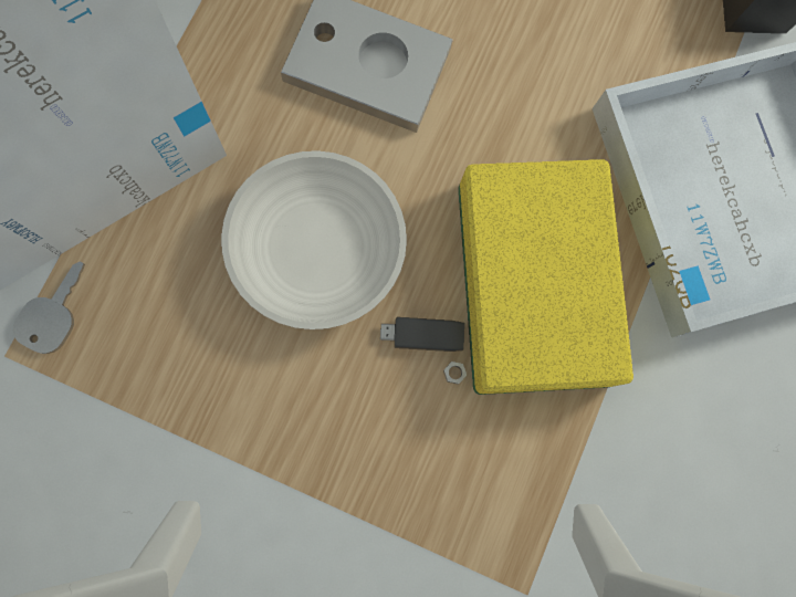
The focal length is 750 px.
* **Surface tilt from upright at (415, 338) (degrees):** 90°
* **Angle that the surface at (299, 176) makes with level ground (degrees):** 48°
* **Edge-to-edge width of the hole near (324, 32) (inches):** 0.4 inches
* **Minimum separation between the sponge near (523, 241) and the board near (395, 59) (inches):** 1.4 inches
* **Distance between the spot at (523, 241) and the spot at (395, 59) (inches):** 4.8 inches
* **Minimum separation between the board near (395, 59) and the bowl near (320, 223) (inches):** 1.3 inches
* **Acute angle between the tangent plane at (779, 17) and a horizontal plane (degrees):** 90°
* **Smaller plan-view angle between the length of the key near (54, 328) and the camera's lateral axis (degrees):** 63°
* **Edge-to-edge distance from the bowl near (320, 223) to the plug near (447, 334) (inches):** 0.5 inches
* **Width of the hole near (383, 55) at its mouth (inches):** 1.0 inches
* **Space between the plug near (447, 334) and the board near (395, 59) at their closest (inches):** 3.8 inches
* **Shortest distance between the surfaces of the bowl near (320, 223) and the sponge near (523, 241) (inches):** 1.2 inches
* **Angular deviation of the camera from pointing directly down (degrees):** 11°
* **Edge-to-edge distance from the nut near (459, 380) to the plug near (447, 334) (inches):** 0.2 inches
